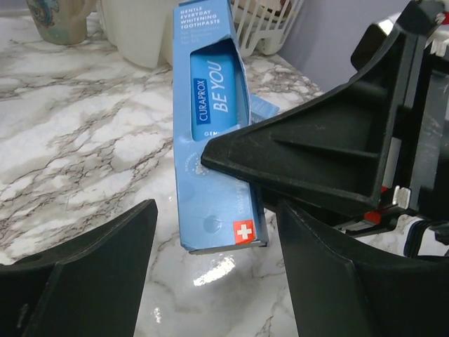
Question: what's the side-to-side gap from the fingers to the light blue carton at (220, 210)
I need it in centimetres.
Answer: Right 0.4cm

